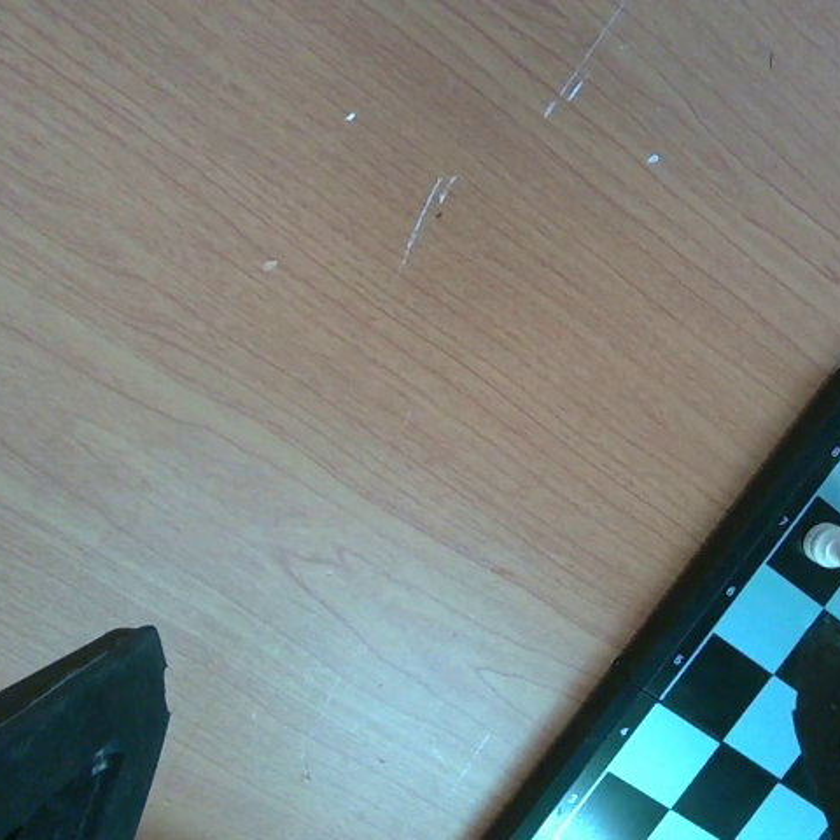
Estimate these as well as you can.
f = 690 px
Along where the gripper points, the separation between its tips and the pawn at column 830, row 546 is 13.0cm.
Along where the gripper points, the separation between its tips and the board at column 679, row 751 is 10.9cm.
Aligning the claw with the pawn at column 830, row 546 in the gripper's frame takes 12.4cm right and 7.0cm down.
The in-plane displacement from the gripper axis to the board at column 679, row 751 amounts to 7.5cm right and 14.9cm down.
